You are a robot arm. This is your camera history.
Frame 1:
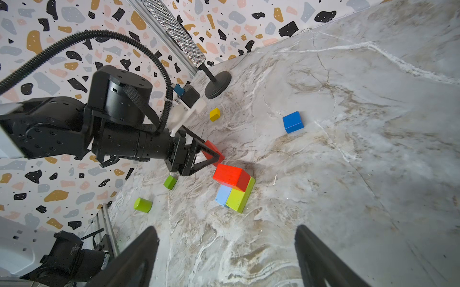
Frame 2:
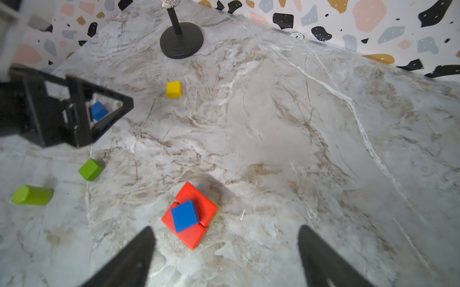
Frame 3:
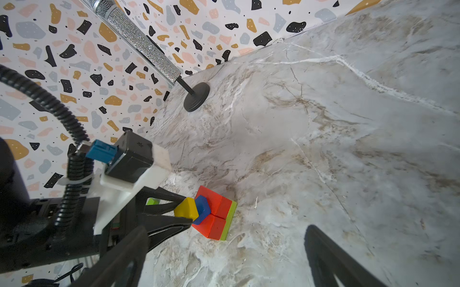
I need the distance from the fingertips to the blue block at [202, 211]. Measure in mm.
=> 161 millimeters
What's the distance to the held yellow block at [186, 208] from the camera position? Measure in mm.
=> 231 millimeters
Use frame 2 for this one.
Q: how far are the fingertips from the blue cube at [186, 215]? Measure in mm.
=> 136 millimeters
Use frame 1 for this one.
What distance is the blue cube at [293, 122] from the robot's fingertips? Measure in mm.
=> 243 millimeters
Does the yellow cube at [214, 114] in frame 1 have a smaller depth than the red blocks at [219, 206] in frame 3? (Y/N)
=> N
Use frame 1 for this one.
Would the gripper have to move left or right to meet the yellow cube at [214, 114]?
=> left
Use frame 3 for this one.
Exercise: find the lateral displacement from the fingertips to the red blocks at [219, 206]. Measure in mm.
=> left: 9 millimeters
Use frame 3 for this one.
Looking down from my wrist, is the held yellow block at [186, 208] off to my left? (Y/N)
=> Y
